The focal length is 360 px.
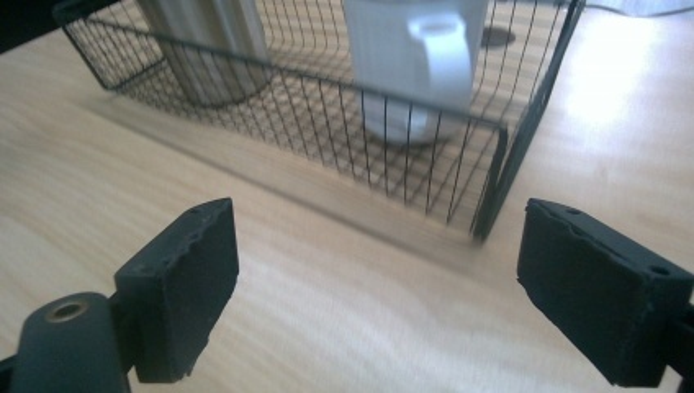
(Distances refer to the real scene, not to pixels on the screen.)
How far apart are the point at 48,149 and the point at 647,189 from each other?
445 mm

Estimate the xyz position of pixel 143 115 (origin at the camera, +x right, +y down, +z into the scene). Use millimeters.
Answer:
(-185, -73, 322)

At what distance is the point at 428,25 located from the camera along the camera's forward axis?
0.579 feet

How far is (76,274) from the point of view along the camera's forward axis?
0.212 metres

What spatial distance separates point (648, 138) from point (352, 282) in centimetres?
22.0

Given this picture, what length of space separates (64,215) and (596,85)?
0.409m

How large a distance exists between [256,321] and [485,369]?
0.111 m

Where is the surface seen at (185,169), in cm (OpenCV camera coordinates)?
(-12.0, -2.0, 26.5)

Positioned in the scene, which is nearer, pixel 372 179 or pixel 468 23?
pixel 468 23

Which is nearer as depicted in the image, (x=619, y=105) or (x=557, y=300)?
(x=557, y=300)

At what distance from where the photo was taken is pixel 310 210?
226mm

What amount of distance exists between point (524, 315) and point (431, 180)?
0.096 metres

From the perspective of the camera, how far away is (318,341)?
171mm

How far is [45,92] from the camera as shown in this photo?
374mm

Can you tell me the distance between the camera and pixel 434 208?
0.216 meters

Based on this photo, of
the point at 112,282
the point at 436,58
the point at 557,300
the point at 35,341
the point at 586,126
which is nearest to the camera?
the point at 35,341

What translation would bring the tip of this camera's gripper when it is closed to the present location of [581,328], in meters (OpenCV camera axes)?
(0.040, 0.021, -0.039)

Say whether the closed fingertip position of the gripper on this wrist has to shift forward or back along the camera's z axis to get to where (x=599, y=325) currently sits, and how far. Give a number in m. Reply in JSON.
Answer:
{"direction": "back", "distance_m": 0.044}

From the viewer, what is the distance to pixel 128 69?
38.8 cm

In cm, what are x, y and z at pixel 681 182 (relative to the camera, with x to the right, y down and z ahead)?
(19.8, -0.8, 20.9)

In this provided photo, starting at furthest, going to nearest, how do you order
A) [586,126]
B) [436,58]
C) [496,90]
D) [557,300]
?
1. [496,90]
2. [586,126]
3. [436,58]
4. [557,300]

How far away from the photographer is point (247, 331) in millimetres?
178

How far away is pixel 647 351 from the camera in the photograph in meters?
0.063

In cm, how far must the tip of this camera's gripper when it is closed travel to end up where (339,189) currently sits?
12.4

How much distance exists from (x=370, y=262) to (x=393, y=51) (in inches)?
4.56

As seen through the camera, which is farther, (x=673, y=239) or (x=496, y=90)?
(x=496, y=90)

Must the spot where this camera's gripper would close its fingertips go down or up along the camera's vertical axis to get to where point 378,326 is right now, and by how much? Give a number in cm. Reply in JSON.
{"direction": "down", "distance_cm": 5.7}
